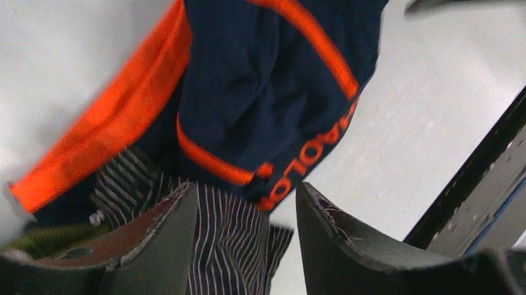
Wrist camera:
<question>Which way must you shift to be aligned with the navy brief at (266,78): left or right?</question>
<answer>Easy: right.</answer>
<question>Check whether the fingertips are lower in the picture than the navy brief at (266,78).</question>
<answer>Yes.</answer>
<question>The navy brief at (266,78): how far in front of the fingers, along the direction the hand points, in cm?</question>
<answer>About 9.1 cm.</answer>
